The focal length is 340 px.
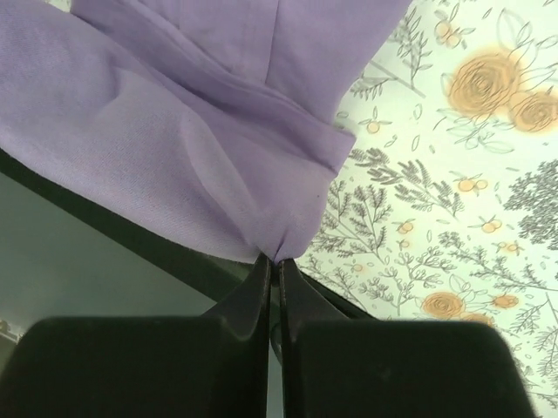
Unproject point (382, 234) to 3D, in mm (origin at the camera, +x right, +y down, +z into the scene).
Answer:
(96, 20, 319)

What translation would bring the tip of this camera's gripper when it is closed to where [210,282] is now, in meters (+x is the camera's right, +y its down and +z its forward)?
(-0.082, 0.066, 0.267)

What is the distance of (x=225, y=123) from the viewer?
0.844ft

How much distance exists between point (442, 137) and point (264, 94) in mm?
137

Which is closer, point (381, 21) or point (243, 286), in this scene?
point (243, 286)

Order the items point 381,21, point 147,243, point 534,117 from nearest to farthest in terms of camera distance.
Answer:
1. point 381,21
2. point 534,117
3. point 147,243

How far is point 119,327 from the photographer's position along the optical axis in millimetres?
33

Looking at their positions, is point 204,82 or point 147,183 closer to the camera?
point 147,183

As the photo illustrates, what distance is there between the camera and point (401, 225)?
0.309m

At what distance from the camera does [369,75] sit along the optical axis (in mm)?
245

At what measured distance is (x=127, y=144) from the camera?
144 millimetres

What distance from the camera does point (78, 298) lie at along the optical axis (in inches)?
20.29

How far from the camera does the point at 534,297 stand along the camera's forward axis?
31.8 cm

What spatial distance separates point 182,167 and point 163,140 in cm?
1.6

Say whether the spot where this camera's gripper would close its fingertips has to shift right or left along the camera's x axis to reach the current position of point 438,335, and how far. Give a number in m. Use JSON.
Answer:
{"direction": "right", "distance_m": 0.017}

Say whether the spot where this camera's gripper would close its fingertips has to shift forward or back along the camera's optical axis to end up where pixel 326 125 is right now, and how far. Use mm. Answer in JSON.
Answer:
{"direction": "forward", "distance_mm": 108}

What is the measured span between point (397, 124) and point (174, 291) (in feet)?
1.108

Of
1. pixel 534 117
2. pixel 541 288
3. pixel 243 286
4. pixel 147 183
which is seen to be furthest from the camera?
pixel 541 288

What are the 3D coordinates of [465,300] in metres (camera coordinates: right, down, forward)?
(0.186, 0.087, 0.340)

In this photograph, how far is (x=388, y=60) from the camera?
0.775 ft

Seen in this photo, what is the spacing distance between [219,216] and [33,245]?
45.2 cm

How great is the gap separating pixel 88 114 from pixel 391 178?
0.735ft

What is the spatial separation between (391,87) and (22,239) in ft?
1.646

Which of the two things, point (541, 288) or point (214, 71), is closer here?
point (214, 71)

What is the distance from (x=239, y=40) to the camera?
0.783 feet

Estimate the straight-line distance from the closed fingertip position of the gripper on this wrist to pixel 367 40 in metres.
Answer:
0.157

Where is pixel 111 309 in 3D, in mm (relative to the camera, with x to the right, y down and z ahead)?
(-253, 145, 511)
